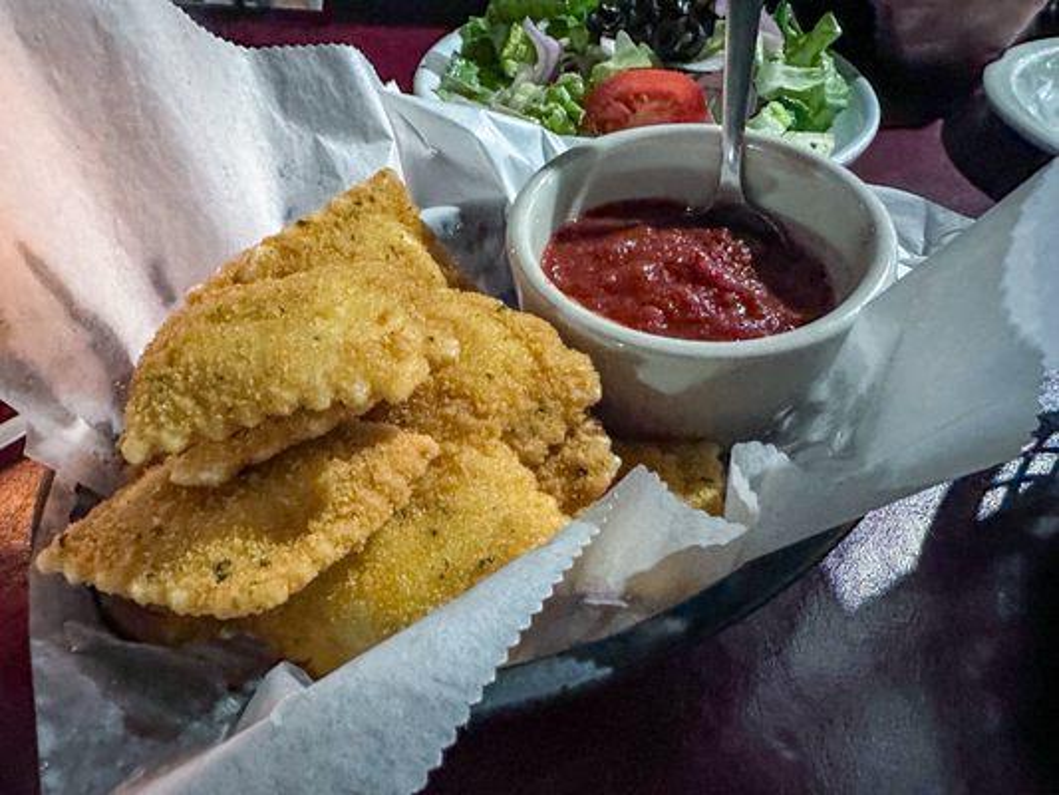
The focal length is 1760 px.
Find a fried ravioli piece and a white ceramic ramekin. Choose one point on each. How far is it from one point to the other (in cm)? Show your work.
Fried ravioli piece: at (245, 525), depth ~ 34.3 cm
White ceramic ramekin: at (690, 364), depth ~ 36.8 cm
Offset across the image ~ 9.4 cm
Depth offset = 36.8 - 34.3 = 2.5 cm
Distance = sqrt(offset across the image**2 + depth offset**2) = sqrt(9.4**2 + 2.5**2) = 9.7 cm
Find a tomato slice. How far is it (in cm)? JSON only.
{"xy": [644, 100], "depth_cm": 51.3}
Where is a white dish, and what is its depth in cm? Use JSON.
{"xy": [845, 126], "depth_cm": 53.7}
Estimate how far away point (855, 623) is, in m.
0.377
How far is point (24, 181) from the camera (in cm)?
37.6
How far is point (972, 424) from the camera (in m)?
0.343
